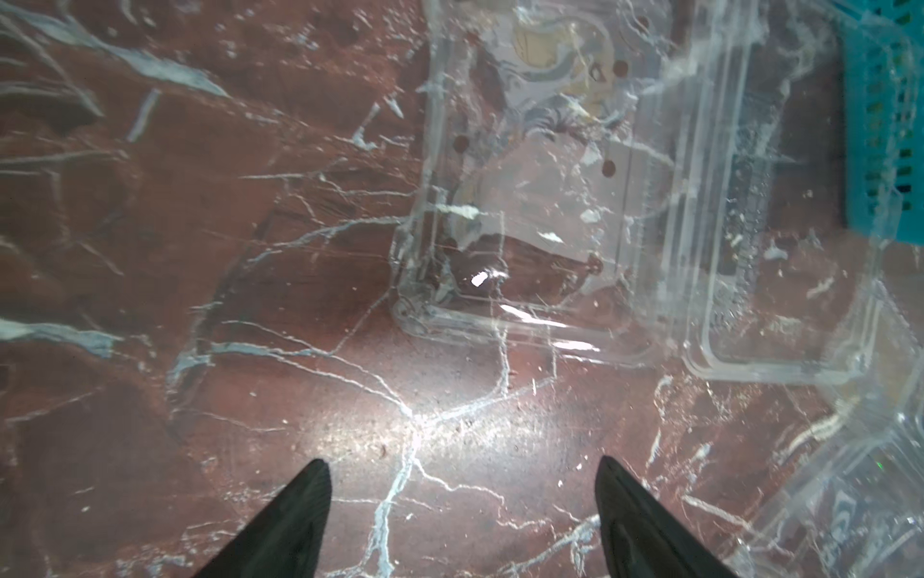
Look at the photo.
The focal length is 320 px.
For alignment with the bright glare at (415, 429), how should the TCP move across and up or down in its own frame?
left by 24 mm, down by 48 mm
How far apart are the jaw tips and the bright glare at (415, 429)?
approx. 77 mm
